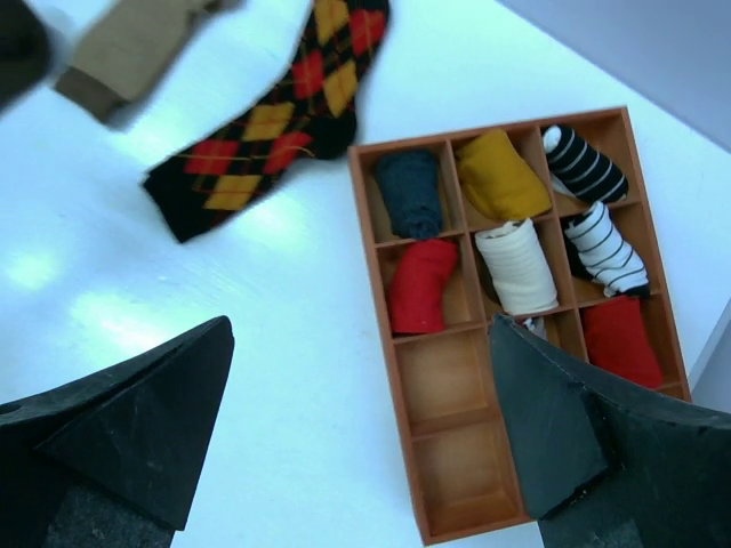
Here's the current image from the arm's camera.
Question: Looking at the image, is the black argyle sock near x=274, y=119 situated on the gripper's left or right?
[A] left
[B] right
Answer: [A] left

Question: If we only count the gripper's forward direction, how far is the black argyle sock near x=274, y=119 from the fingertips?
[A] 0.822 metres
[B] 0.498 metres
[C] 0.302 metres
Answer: [C] 0.302 metres

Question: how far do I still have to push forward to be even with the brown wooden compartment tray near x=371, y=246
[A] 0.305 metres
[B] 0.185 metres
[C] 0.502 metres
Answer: [B] 0.185 metres

